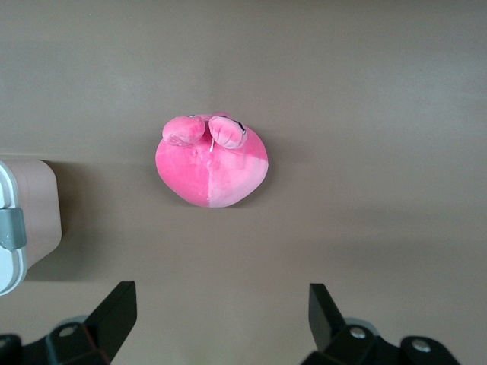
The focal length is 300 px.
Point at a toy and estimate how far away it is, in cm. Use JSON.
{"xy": [212, 163], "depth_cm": 43.3}
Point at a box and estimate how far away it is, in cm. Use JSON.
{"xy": [34, 217], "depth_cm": 50.6}
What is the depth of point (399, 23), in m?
0.520
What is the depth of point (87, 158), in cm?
58.2
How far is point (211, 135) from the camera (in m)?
0.426
